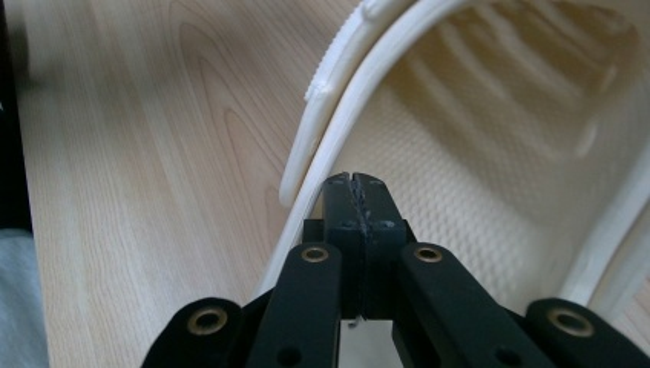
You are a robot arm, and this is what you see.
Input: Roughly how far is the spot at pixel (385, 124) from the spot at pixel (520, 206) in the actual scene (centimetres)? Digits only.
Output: 7.3
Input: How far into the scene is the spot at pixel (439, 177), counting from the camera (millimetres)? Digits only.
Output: 157
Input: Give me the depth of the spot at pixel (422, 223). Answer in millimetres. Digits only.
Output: 149
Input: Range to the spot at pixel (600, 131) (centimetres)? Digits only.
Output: 15.1
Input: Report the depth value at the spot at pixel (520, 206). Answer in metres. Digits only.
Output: 0.146
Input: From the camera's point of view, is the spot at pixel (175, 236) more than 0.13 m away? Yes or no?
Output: Yes.
